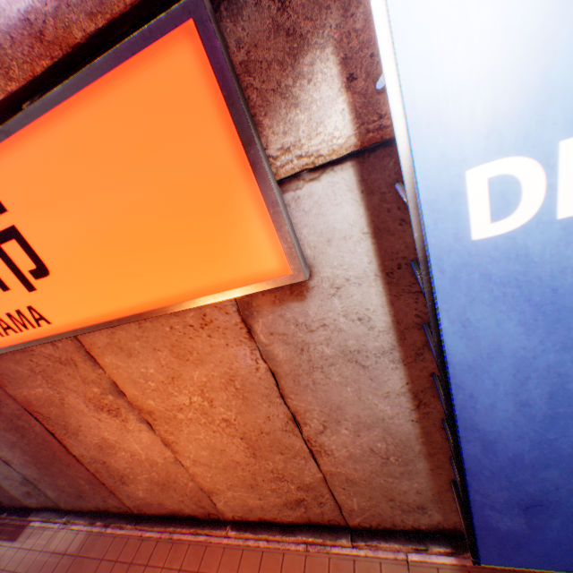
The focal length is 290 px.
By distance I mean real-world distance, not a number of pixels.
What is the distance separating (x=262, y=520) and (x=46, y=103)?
220 inches

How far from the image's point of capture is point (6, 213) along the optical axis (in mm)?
2309

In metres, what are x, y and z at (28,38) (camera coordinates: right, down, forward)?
(-1.45, -1.39, 1.60)

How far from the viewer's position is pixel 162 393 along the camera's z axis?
3.37 meters

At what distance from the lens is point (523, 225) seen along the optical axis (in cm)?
116

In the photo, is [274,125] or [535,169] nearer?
[535,169]

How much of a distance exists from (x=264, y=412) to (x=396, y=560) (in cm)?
282

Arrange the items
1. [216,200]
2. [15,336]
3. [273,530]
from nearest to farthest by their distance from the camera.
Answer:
[216,200] < [15,336] < [273,530]

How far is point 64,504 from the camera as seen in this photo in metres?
5.85

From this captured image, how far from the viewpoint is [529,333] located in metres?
1.38

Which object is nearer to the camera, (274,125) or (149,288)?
(274,125)

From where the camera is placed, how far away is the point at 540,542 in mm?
2186

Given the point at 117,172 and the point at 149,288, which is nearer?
the point at 117,172

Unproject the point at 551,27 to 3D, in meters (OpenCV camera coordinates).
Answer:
(0.82, -0.80, 0.88)

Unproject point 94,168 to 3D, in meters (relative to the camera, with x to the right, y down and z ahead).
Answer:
(-1.32, -0.81, 1.97)

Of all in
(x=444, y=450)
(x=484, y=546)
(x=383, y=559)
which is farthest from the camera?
(x=383, y=559)

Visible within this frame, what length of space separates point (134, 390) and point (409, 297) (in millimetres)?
3248

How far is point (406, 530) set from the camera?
3770mm

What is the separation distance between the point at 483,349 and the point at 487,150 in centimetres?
96

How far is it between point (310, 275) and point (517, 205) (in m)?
1.32

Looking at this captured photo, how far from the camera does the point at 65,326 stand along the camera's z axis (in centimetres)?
286

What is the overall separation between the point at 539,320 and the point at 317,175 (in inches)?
55.6

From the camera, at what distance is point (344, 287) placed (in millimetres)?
2211
